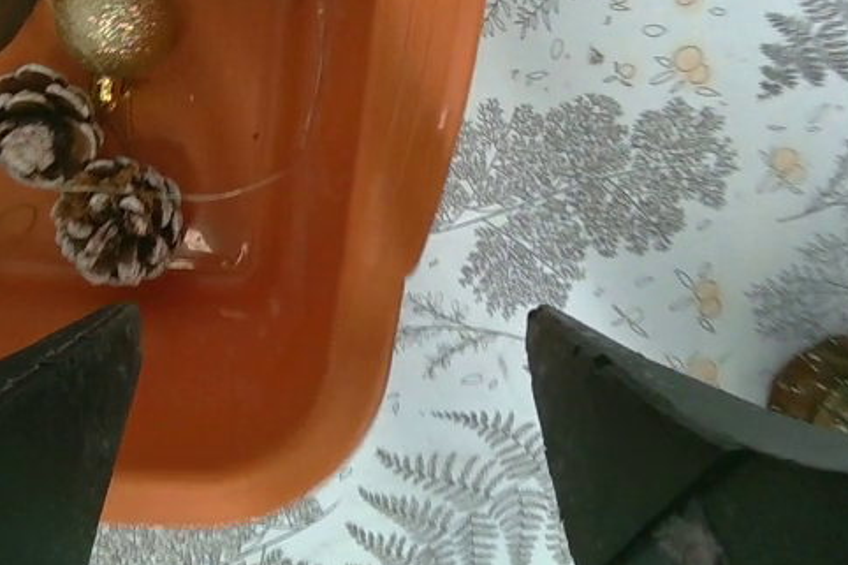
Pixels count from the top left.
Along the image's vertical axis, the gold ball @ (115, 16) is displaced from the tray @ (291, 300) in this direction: up.
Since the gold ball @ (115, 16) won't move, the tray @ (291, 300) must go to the left in the image to meet it.
